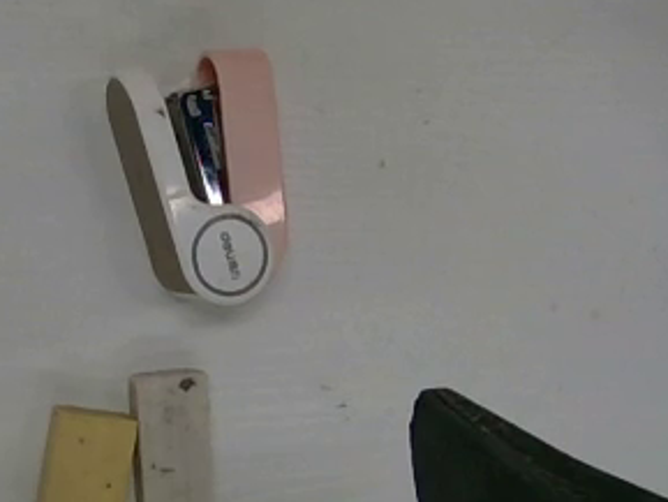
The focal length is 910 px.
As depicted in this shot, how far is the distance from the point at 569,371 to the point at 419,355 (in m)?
0.057

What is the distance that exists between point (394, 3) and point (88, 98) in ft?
0.325

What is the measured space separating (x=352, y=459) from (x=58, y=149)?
4.94 inches

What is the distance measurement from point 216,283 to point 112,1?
8.3cm

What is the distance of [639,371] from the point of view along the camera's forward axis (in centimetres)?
32.5

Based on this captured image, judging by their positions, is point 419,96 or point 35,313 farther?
point 419,96

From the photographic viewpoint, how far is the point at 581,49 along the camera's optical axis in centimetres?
31.4

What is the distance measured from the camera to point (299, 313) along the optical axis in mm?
266

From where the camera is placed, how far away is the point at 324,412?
27.0 cm

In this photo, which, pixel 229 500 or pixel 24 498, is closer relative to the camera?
pixel 24 498

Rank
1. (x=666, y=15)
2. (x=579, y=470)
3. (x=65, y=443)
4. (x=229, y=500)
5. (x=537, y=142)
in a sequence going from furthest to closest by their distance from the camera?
(x=666, y=15) > (x=537, y=142) > (x=229, y=500) > (x=65, y=443) > (x=579, y=470)

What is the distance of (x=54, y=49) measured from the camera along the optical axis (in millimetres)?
234

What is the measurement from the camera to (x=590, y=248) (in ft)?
1.035

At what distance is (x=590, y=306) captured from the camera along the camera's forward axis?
1.035ft

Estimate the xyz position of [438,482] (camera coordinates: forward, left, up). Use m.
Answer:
(0.138, -0.015, -0.034)

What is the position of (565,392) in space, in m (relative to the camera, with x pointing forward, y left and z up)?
(0.310, -0.074, -0.046)

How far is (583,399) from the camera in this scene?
0.314 meters

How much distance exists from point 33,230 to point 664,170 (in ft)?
0.703

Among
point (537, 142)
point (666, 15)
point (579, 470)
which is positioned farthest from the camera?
point (666, 15)

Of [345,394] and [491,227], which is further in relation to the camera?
[491,227]

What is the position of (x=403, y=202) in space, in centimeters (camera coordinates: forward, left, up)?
(28.3, -2.0, 1.4)

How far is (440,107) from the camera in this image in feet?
0.948
